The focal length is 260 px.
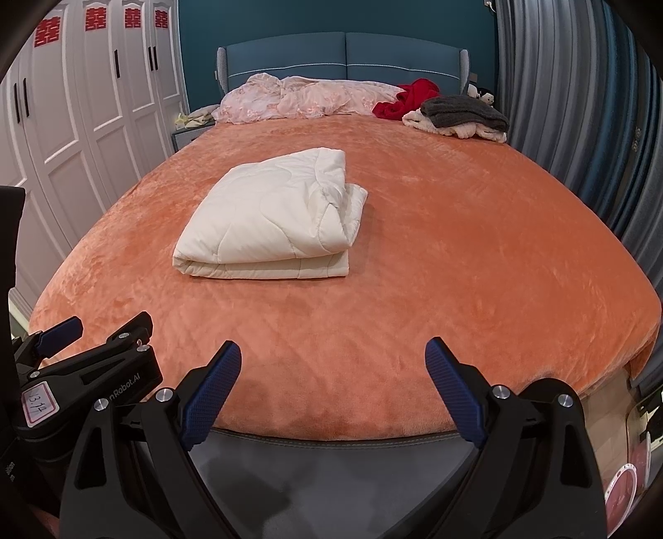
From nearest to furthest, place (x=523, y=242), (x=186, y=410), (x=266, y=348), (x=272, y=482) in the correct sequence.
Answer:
(x=186, y=410) < (x=272, y=482) < (x=266, y=348) < (x=523, y=242)

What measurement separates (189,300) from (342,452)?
278mm

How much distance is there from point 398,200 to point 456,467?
0.47 m

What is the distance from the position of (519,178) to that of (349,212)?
2.410ft

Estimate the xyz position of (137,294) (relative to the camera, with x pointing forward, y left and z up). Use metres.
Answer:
(0.323, 0.315, -0.041)

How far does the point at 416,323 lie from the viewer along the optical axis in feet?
0.95

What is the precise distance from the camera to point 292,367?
255mm

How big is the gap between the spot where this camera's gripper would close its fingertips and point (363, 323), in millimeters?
170

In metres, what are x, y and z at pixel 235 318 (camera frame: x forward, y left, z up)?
(0.299, 0.122, -0.061)

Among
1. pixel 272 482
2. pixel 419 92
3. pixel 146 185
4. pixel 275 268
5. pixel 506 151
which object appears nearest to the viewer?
pixel 272 482

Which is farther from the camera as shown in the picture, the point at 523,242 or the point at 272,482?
the point at 523,242

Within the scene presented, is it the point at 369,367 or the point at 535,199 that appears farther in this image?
the point at 535,199

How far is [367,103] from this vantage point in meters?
1.24

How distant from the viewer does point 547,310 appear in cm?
27.9

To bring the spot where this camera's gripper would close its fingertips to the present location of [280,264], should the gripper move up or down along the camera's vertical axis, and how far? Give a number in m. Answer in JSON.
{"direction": "up", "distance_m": 0.043}

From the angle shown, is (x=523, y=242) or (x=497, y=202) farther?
(x=497, y=202)

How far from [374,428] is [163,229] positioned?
53.5 cm

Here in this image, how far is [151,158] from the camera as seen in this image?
1.37 meters

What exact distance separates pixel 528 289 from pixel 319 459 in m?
0.37

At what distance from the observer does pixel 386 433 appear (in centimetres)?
21.0

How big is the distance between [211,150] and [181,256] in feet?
2.58

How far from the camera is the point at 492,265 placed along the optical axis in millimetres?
354

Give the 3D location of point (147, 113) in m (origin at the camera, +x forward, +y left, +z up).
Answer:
(1.195, 1.314, 1.108)

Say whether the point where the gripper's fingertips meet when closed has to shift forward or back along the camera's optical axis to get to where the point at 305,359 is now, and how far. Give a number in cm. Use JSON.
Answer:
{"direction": "forward", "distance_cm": 13.2}

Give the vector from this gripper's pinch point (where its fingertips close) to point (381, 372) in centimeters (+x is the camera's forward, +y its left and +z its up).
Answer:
(12.0, -5.0, -7.2)

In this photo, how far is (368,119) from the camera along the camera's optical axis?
1152mm

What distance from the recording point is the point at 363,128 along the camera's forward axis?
3.290 ft
